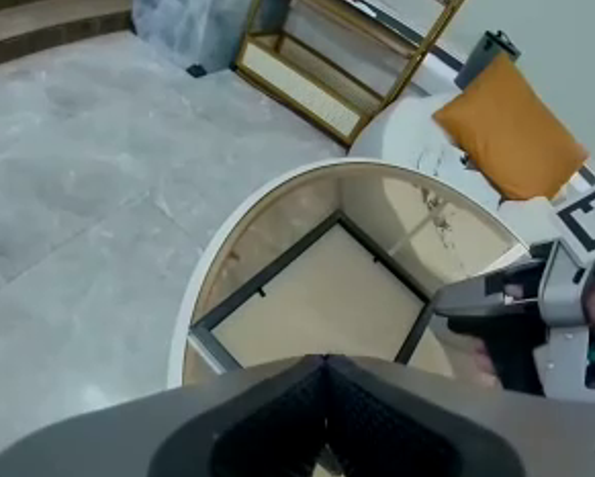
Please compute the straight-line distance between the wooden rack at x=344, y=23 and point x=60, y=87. 102.4 centimeters
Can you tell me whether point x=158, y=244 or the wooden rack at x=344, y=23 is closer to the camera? point x=158, y=244
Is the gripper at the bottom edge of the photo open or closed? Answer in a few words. It looks closed.
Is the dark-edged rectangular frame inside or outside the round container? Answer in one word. Inside
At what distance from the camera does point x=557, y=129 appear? 86.4 centimeters
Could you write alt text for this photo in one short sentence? A gripper hovers over a round, pale-rimmed container with a dark-edged frame inside, on a grey floor.
